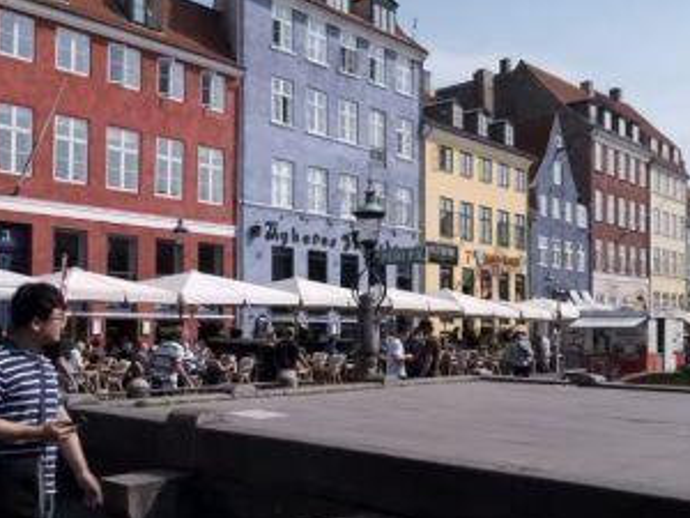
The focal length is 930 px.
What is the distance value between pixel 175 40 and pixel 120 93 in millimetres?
3119

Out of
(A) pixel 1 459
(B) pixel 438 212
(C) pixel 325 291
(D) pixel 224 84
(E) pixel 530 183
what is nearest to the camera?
(A) pixel 1 459

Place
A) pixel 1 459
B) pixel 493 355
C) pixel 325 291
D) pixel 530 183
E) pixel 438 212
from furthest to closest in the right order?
pixel 530 183 > pixel 438 212 > pixel 493 355 > pixel 325 291 > pixel 1 459

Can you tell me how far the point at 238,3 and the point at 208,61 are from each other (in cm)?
331

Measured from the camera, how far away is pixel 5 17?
25.4 metres

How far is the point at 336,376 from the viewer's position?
1826cm

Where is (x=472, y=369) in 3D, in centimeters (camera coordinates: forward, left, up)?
(2412, -317, -278)

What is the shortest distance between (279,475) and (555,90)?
56.8 meters

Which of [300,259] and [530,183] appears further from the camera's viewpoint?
[530,183]

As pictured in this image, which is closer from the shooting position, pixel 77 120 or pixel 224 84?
pixel 77 120

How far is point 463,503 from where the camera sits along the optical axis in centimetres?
539

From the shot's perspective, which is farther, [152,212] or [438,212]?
[438,212]

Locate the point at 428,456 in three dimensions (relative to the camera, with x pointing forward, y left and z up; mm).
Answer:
(5704, -493, -1186)

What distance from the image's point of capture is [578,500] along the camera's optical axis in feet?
16.3

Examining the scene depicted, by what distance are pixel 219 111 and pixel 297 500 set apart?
2745 cm

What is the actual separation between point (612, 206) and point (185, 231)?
38.9 m

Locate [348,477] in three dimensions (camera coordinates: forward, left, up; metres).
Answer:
(5.88, -0.01, -1.36)

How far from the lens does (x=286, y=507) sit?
632cm

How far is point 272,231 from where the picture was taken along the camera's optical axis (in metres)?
33.9

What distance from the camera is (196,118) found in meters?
31.5

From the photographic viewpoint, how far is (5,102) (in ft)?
82.9

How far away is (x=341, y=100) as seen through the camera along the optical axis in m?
38.1

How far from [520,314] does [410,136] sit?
15.0m
